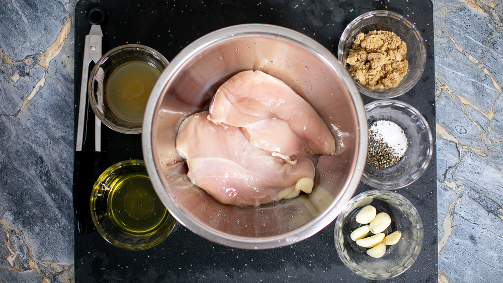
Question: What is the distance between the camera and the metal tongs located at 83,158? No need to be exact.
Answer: roughly 42 centimetres

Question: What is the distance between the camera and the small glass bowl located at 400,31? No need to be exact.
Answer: roughly 46 centimetres

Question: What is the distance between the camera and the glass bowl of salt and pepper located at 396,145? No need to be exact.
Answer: roughly 45 centimetres

